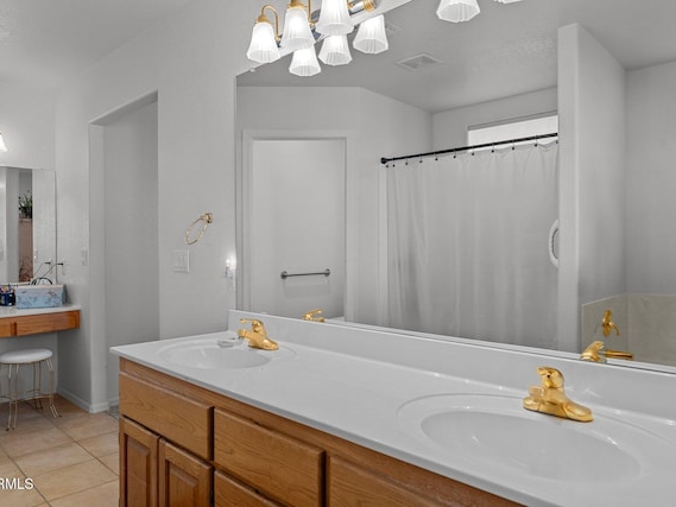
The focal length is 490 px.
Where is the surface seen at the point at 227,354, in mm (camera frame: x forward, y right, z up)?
(1953, -447, -408)

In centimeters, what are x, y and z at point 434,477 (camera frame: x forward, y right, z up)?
(89, 17, -41)

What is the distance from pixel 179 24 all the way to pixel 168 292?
145 centimetres

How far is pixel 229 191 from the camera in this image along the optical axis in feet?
7.51

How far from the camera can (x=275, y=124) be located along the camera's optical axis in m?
2.06

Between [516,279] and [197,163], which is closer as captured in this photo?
[516,279]

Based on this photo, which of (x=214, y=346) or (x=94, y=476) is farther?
(x=94, y=476)

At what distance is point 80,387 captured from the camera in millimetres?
3775

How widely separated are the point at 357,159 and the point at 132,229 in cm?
261

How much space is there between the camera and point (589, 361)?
123cm

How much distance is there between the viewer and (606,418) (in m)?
1.10

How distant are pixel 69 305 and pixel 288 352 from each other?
277 cm

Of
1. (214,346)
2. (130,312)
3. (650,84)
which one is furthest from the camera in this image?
(130,312)

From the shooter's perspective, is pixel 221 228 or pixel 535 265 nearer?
pixel 535 265

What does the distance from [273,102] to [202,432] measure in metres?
1.34

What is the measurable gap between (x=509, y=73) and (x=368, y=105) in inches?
20.1

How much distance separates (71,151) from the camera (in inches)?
149

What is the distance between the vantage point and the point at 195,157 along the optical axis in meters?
2.47

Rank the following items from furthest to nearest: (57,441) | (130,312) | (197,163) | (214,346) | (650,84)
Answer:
1. (130,312)
2. (57,441)
3. (197,163)
4. (214,346)
5. (650,84)

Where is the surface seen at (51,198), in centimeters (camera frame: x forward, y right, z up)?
(404, -241, 46)

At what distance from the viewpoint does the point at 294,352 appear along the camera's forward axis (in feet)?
5.99

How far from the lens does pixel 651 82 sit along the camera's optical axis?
1155 millimetres

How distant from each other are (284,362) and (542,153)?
1.03 meters
